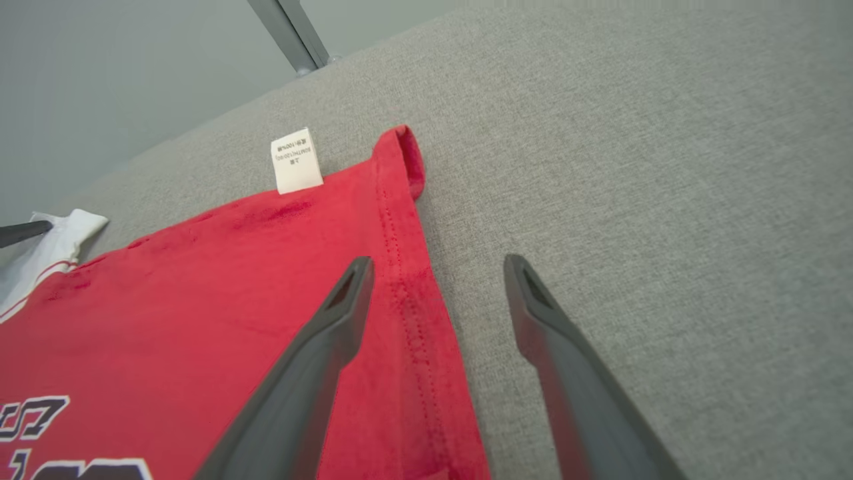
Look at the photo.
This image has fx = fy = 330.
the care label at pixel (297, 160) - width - 1 in.
